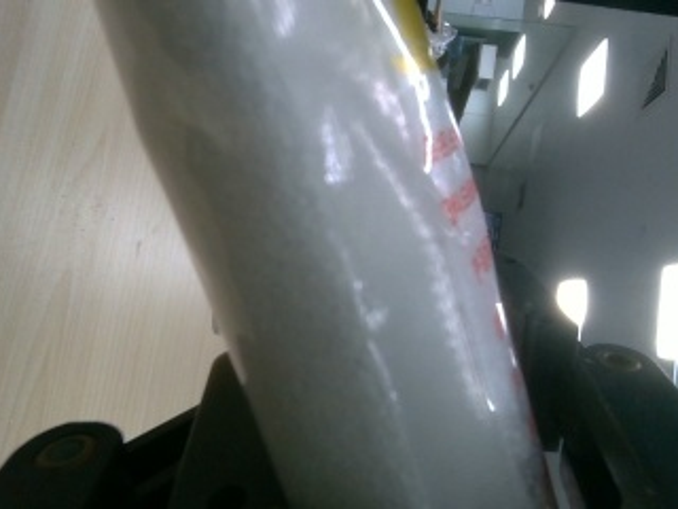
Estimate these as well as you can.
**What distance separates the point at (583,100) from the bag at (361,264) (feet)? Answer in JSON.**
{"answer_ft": 12.1}

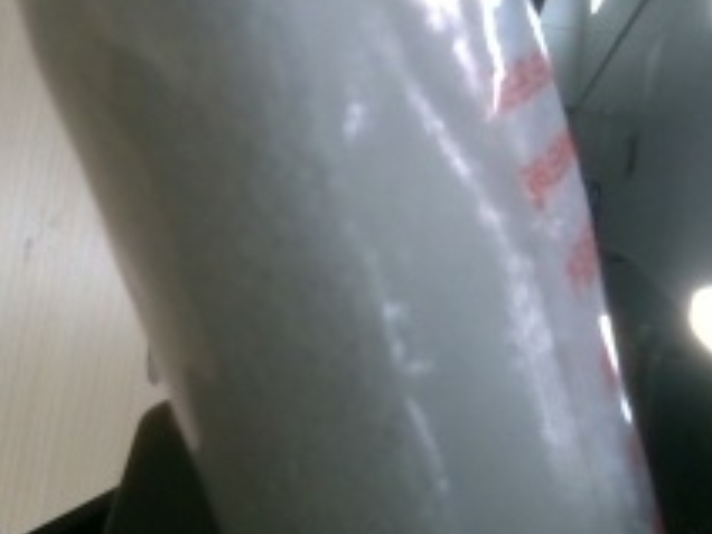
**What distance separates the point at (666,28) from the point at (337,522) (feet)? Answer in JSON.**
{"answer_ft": 13.0}

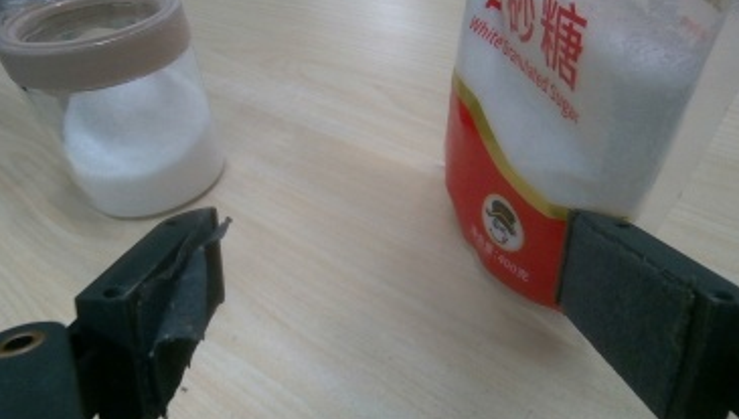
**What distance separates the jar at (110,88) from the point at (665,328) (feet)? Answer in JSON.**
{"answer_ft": 0.6}

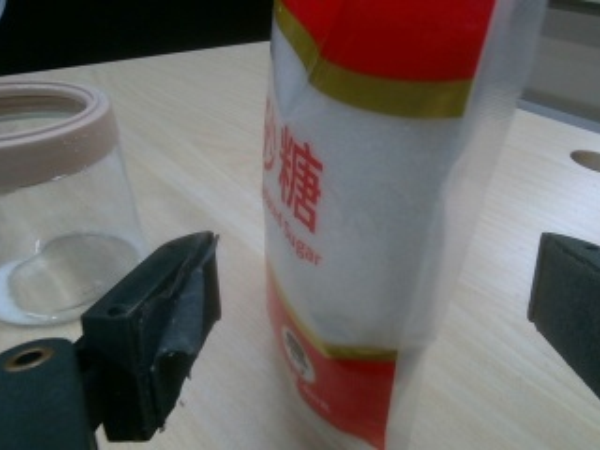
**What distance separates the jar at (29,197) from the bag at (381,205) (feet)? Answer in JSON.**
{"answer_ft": 0.5}

